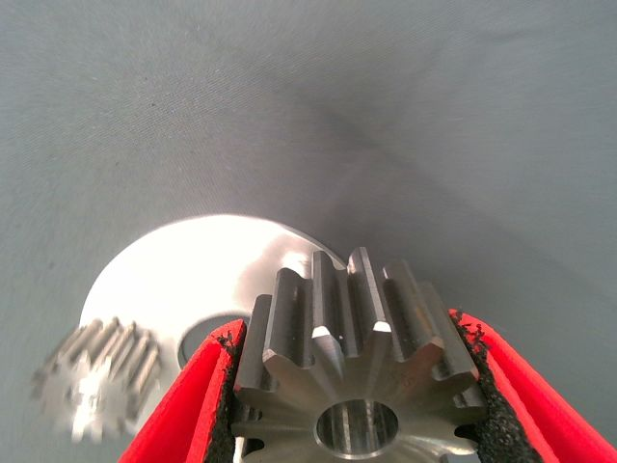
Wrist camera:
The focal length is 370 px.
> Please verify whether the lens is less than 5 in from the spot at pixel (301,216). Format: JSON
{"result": false}
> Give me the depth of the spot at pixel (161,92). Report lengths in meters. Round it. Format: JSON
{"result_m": 0.14}
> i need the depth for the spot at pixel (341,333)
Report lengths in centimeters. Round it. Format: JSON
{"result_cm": 7}
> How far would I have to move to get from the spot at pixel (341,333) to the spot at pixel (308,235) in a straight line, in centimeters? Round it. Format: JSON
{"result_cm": 9}
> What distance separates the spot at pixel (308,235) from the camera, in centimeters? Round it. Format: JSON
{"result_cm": 16}
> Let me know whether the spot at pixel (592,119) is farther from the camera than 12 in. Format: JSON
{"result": false}
